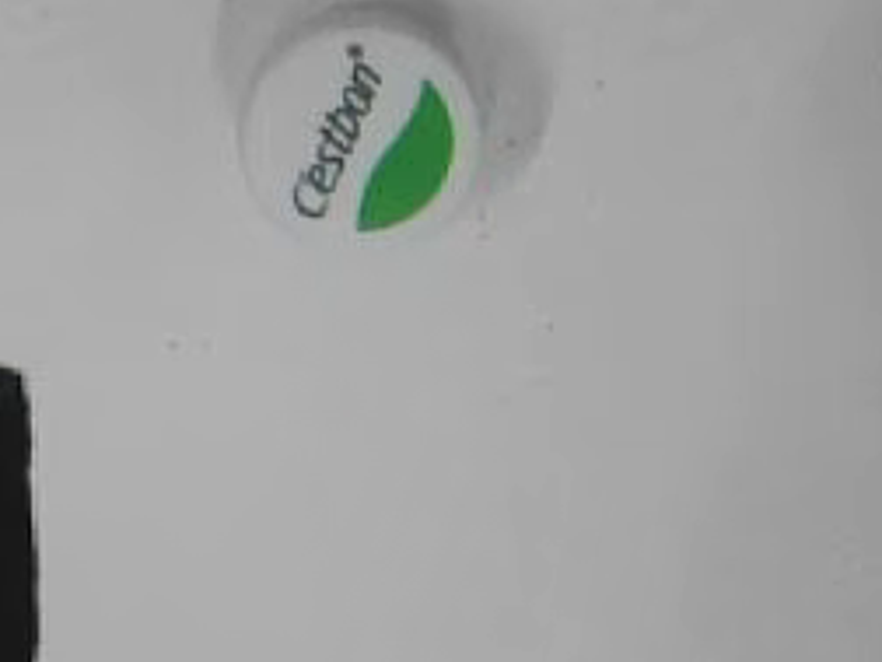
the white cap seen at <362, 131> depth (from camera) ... 212 mm
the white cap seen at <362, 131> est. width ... 29 mm
